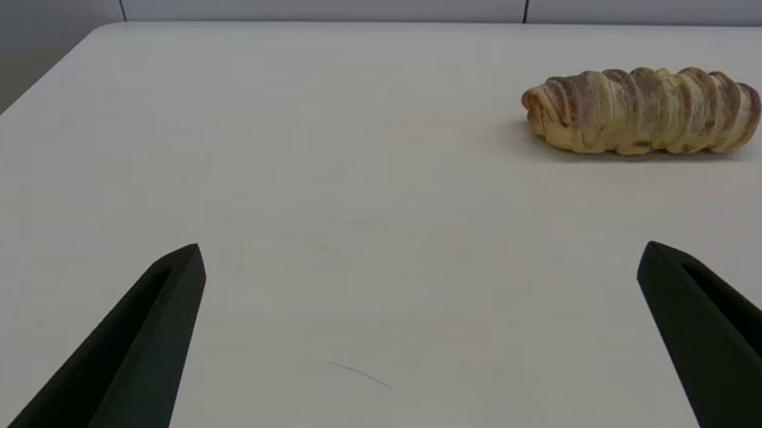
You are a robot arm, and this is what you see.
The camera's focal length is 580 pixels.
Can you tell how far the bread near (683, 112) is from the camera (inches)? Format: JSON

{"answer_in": 14.5}

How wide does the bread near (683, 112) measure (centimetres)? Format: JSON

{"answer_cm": 5.6}

